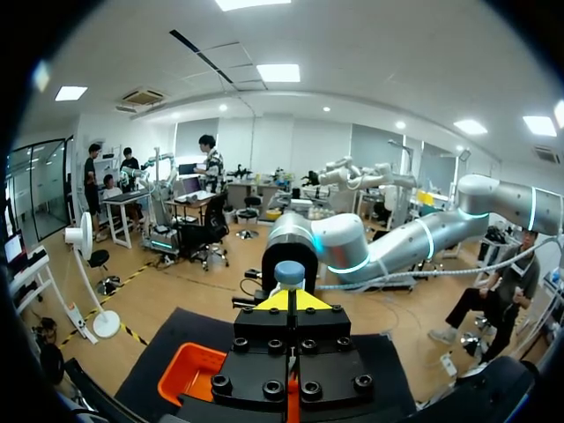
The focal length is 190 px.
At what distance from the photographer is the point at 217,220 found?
2.144 m

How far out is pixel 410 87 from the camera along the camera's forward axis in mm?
1784

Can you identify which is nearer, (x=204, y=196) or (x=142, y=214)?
(x=204, y=196)

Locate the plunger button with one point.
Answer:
(289, 274)

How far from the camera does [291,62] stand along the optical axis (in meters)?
1.809

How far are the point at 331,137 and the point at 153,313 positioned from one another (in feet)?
16.377

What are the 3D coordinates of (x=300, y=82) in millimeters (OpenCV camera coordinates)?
(170, -2293, 2487)

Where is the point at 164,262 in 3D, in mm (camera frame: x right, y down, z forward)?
(-1613, 533, 1956)

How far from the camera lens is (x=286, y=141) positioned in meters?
4.523

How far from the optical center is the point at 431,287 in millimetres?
1790

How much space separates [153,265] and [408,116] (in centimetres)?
490.3

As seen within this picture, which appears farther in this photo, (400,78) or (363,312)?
(400,78)

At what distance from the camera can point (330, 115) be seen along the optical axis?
3.953 metres

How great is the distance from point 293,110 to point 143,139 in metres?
4.171

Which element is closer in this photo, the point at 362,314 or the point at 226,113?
the point at 362,314

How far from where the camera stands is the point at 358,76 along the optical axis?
1.960m

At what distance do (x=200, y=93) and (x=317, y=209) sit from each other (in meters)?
3.358

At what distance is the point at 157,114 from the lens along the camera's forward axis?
3.157 metres
